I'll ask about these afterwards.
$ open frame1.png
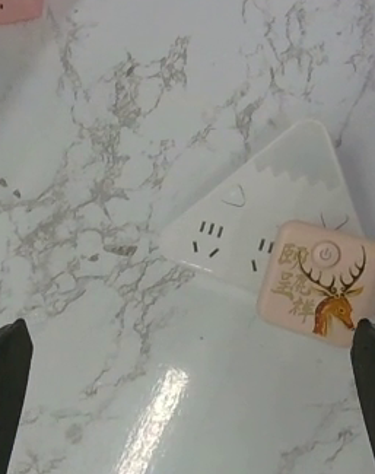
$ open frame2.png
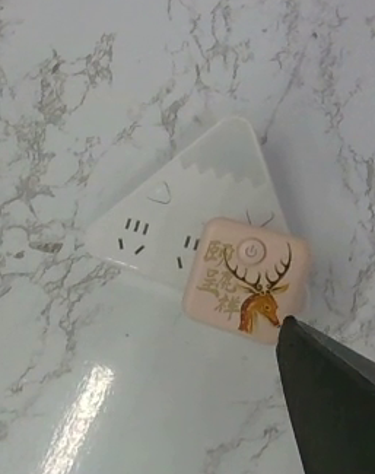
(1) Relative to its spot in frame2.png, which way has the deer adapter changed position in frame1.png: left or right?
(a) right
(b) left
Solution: a
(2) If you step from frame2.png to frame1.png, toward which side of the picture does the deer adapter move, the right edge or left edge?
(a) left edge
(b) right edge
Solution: b
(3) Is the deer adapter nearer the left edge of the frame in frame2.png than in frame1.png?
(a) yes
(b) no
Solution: a
